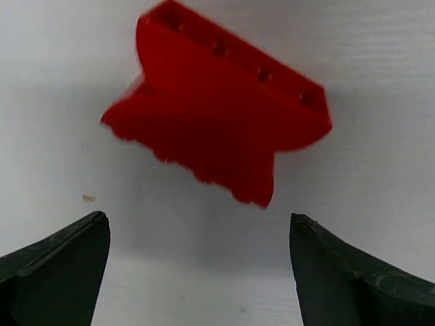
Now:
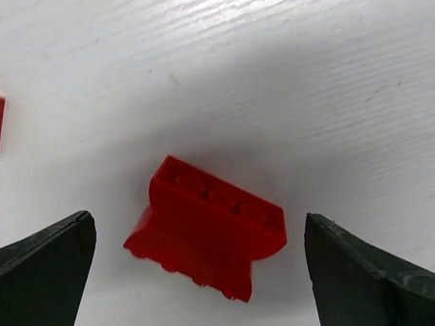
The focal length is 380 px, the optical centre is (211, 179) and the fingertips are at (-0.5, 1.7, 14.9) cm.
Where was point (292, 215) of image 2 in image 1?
[336, 96]
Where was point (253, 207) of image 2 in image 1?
[284, 80]
